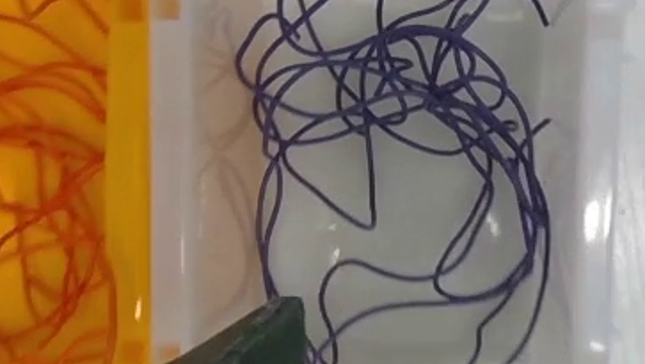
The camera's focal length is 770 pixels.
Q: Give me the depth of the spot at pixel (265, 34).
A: Approx. 0.276m.
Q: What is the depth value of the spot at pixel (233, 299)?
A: Approx. 0.282m.
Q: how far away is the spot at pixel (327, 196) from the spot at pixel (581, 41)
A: Approx. 0.107m.
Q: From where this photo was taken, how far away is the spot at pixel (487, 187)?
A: Approx. 0.268m.
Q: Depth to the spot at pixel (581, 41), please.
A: Approx. 0.266m.
